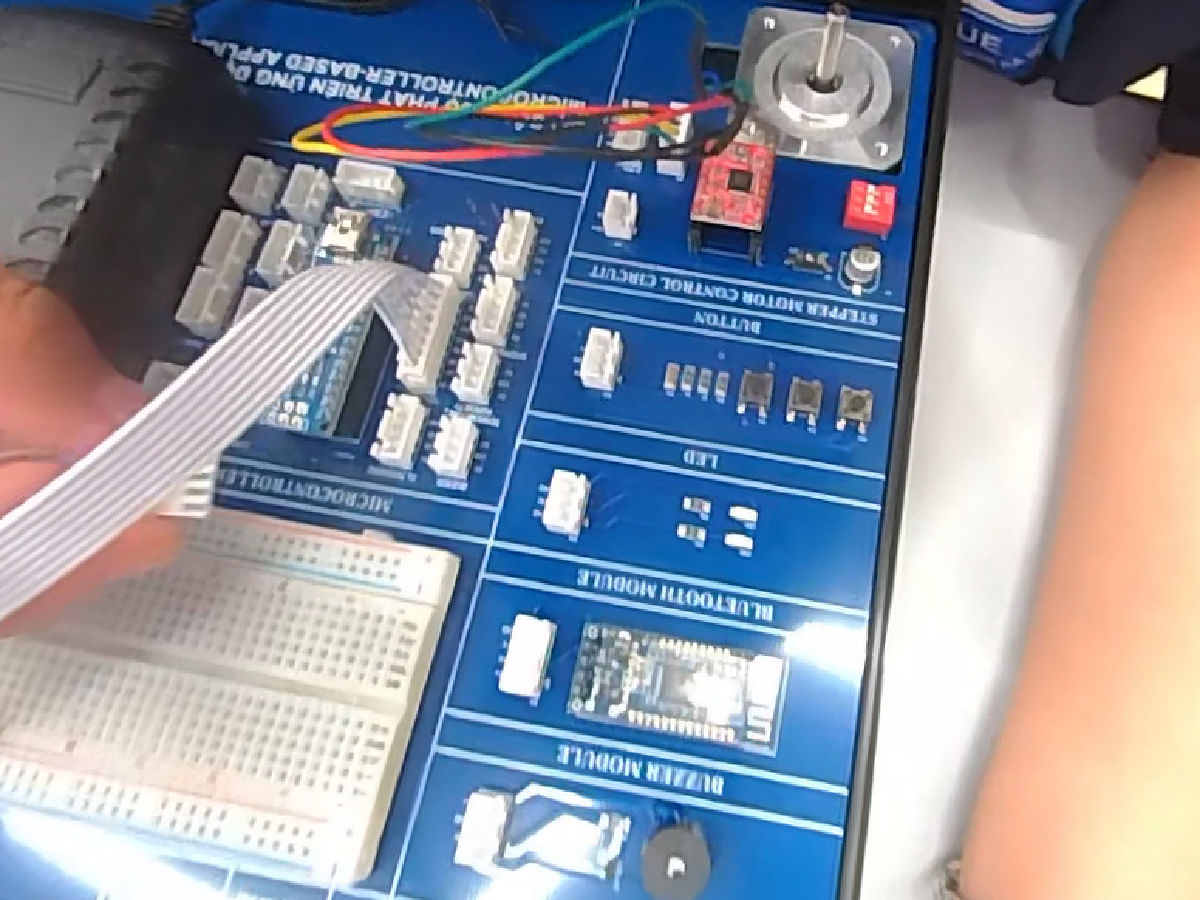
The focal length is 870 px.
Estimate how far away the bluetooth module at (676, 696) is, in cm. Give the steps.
Endpoints: (575, 668), (781, 708)
Real size ≈ 3.9 cm
Apparent size = √((781 - 575)² + (708 - 668)²) = 210 px
Depth = focal length × real size / apparent size = 870 × 3.9 / 210 = 16.2 cm
